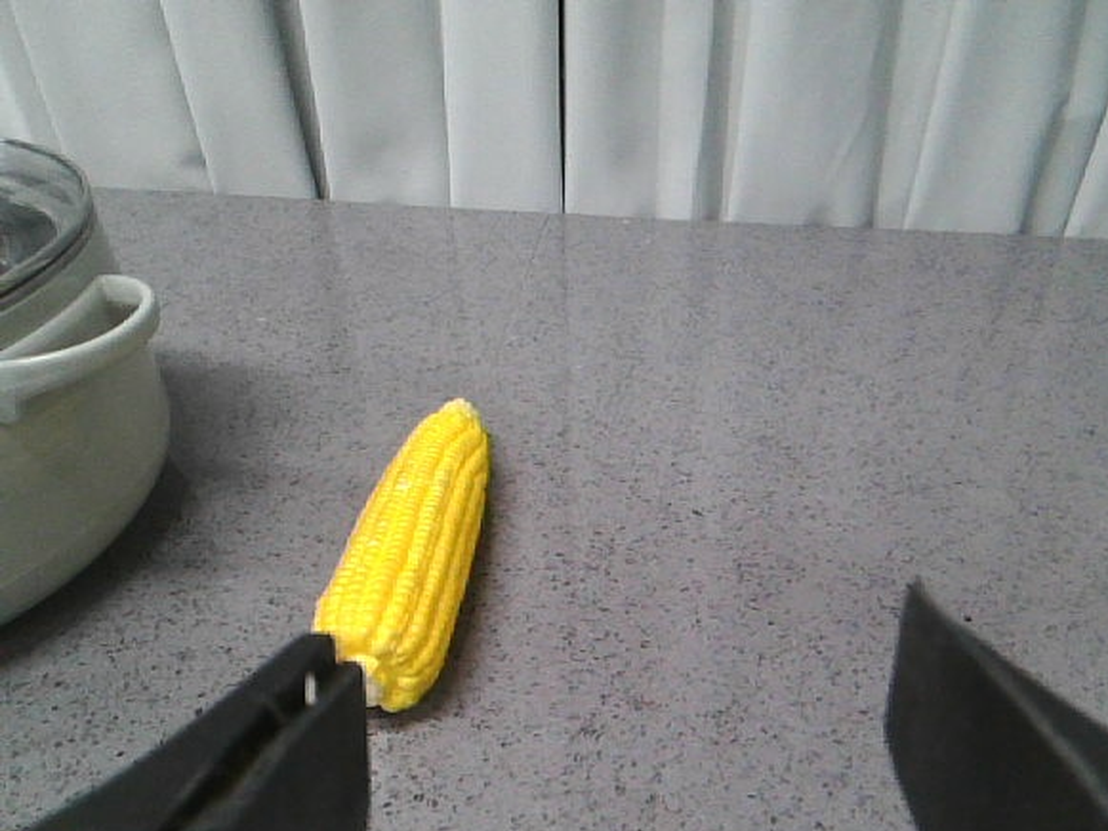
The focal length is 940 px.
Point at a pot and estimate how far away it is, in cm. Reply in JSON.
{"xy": [82, 391], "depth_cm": 35.4}
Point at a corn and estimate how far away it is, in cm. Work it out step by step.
Pixel: (388, 608)
Endpoints: (351, 534), (468, 568)
Size in pixels = √((468 − 351)² + (568 − 534)²) = 122 px
Physical size ≈ 4.7 cm
Distance = focal length × physical size / size in pixels = 940 × 4.7 / 122 = 36.2 cm
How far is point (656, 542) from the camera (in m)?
0.43
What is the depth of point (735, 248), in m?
0.70
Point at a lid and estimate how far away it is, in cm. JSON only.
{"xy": [44, 189], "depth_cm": 42.2}
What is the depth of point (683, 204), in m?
0.73
